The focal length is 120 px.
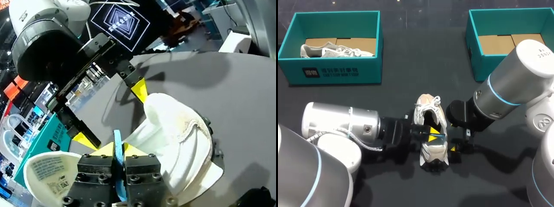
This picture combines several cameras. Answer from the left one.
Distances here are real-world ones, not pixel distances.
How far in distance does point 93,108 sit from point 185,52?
517mm

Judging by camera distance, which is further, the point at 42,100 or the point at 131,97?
the point at 42,100

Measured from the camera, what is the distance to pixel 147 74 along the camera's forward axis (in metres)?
0.460

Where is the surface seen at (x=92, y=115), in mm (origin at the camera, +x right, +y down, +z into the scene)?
(-217, 57, 556)

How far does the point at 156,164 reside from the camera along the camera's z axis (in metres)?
0.077

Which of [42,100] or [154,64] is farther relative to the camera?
[42,100]

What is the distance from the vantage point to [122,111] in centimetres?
38.8

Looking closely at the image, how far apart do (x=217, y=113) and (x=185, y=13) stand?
4.138m

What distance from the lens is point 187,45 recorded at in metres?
2.250

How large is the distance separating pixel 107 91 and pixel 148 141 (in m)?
0.577

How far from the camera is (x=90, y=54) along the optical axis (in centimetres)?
12.9

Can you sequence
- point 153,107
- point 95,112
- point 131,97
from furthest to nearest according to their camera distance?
point 95,112
point 131,97
point 153,107

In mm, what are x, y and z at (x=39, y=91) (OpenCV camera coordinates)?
(-5252, -615, 4967)

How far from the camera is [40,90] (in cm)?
499.9

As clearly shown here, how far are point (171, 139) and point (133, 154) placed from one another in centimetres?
3.4

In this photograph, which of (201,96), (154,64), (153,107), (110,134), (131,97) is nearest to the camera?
(153,107)

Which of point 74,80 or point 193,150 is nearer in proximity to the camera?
point 193,150

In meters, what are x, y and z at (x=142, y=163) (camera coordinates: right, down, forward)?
(0.004, 0.042, 0.078)

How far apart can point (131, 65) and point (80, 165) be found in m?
0.116

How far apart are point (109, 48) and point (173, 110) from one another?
10.3cm

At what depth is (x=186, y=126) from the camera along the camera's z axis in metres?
0.082

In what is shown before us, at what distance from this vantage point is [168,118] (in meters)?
0.085

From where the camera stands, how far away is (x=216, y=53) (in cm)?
25.9
